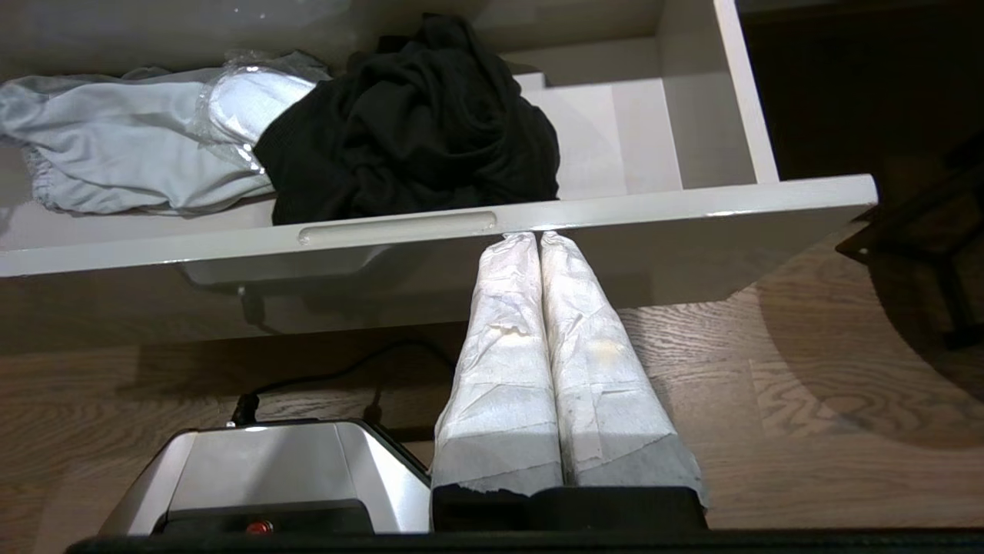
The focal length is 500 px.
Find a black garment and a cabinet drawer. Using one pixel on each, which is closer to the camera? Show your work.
Black garment: pixel (415, 135), depth: about 39.3 cm
Cabinet drawer: pixel (685, 220), depth: about 29.8 cm
Depths: 29.8 < 39.3
Answer: cabinet drawer
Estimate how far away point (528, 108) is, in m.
0.43
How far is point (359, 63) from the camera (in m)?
0.43
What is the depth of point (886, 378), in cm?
82.6
